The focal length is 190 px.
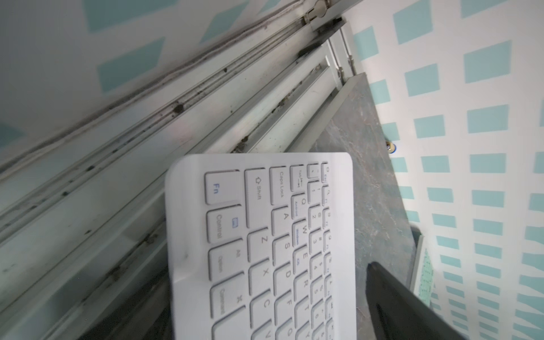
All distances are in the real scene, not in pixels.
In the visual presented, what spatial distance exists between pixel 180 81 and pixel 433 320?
0.163 metres

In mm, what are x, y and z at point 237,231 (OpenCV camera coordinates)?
(-18, 31, 95)

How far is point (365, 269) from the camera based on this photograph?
0.203 metres

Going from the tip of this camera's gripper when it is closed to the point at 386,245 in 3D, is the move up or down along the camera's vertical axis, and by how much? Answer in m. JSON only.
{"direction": "down", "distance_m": 0.045}

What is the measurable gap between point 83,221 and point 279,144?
4.61 inches

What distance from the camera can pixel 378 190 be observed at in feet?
0.744

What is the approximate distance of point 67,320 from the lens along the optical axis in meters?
0.072

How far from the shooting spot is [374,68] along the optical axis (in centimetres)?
23.1

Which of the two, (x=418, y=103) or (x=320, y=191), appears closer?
(x=320, y=191)

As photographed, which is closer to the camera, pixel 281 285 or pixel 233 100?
pixel 281 285

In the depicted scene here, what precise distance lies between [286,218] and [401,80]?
0.712 feet

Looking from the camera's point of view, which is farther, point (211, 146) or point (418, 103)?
point (418, 103)

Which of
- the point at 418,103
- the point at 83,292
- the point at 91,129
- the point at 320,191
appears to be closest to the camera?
the point at 83,292

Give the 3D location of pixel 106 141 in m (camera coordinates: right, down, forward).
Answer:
(-0.090, -0.012, 0.102)

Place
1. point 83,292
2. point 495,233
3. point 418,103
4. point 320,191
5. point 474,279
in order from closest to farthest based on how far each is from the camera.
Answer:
point 83,292 < point 320,191 < point 418,103 < point 495,233 < point 474,279

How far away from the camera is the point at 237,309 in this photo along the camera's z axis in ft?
0.314

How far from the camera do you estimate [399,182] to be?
1.061ft

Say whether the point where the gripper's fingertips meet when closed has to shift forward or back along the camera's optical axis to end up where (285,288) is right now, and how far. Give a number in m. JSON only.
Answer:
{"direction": "forward", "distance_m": 0.024}

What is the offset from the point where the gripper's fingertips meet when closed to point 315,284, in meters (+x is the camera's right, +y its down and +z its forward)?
(0.030, 0.032, 0.045)

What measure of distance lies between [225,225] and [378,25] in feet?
0.789

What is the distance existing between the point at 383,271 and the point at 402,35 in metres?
0.222

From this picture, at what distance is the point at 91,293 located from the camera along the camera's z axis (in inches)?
3.07

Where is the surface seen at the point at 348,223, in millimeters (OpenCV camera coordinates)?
(67, 49, 171)

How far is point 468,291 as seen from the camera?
16.04 inches

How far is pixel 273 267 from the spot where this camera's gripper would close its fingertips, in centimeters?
1.8

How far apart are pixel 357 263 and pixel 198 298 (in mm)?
167

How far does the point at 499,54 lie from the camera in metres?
0.172
